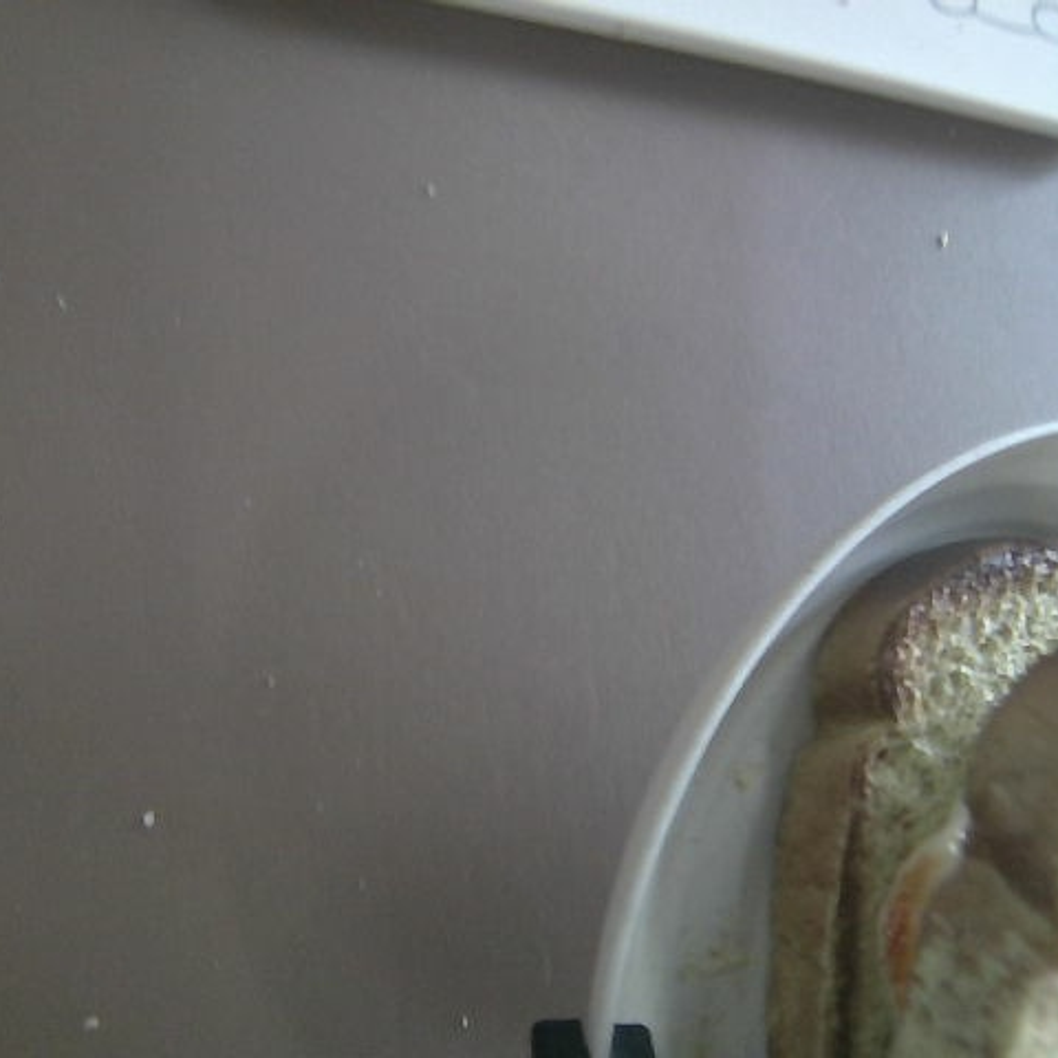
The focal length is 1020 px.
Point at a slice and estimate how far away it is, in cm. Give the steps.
Pixel: (926, 649)
Edge pixels: (772, 967), (1056, 545)
Size in pixels = sqrt((1056 - 772)^2 + (967 - 545)^2) = 509 px
True size ≈ 8.7 cm
Distance = focal length * true size / size in pixels = 1020 * 8.7 / 509 = 17.4 cm
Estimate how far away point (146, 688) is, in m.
0.213
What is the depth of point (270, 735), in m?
0.221
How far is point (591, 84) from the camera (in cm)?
27.0
